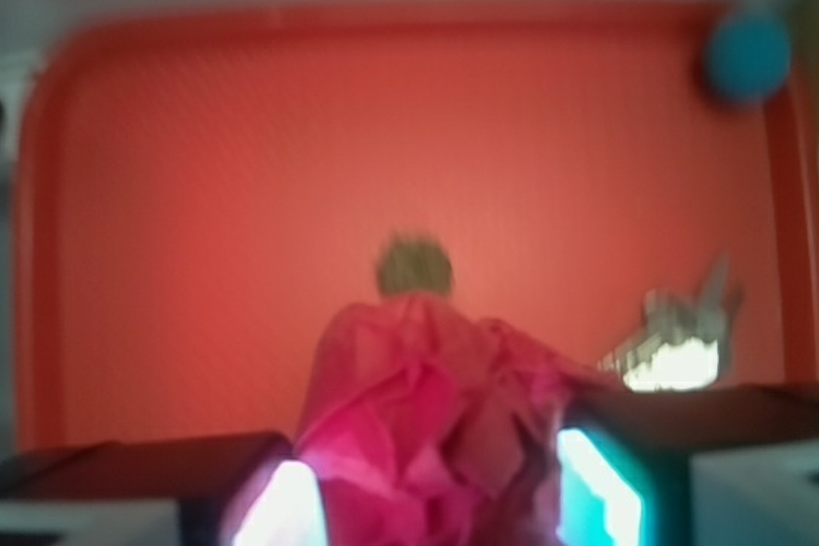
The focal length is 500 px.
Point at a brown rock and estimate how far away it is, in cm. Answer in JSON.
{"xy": [414, 265], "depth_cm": 25.2}
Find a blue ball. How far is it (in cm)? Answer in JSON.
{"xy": [749, 57], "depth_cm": 23.3}
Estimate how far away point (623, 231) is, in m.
0.252
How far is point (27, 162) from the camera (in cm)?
25.0
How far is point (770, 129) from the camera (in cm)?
25.1
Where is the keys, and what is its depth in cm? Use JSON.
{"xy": [682, 338], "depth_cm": 24.8}
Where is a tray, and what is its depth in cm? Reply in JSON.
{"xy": [205, 196], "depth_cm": 25.5}
